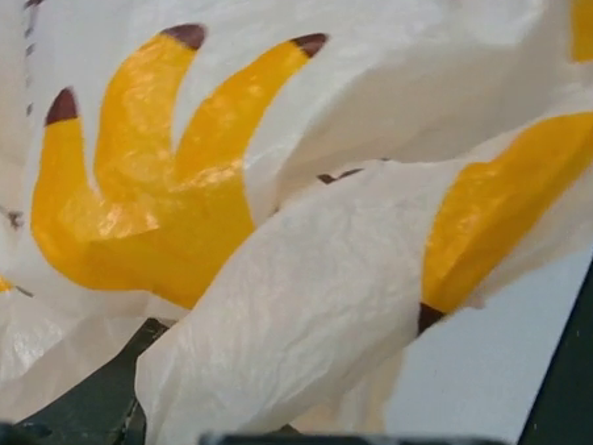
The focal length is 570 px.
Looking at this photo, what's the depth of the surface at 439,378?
39.8 cm
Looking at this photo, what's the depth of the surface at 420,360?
40.6 cm
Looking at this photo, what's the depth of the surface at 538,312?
41.0 cm
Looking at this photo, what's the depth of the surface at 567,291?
41.4 cm
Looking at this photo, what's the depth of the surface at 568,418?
38.0 cm
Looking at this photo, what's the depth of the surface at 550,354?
39.7 cm
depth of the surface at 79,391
8.5 cm
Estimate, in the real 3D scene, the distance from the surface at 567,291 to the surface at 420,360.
10.7 cm
